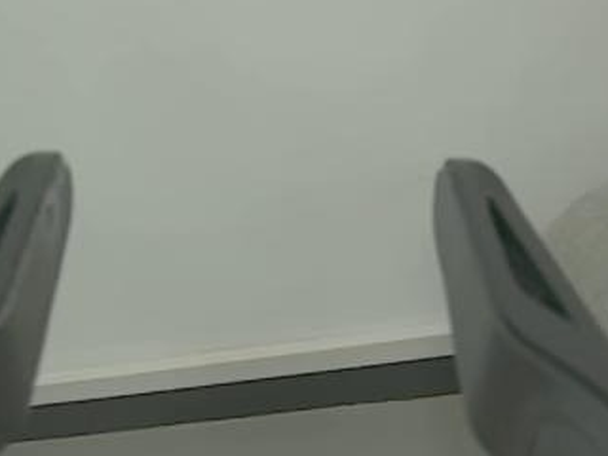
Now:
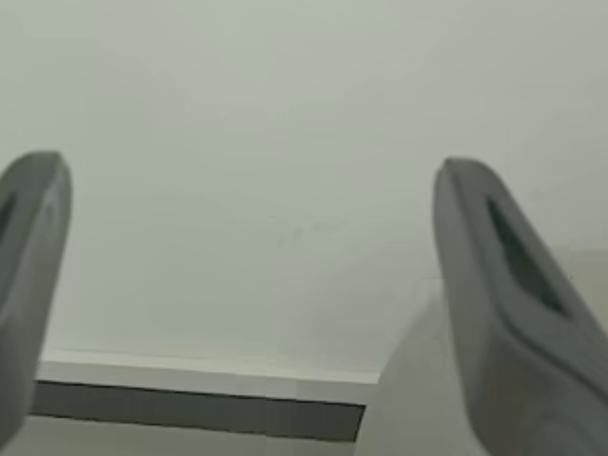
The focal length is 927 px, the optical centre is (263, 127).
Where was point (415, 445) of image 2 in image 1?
hidden
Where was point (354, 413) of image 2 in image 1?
hidden
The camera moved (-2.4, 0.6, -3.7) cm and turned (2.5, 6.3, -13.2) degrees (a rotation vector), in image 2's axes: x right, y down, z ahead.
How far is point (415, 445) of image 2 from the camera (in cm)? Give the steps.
Same point in image 1: hidden, so can't triangulate
Depth ≈ 43.1 cm
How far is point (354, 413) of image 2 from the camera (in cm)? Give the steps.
Same point in image 1: hidden, so can't triangulate
Depth ≈ 81.9 cm
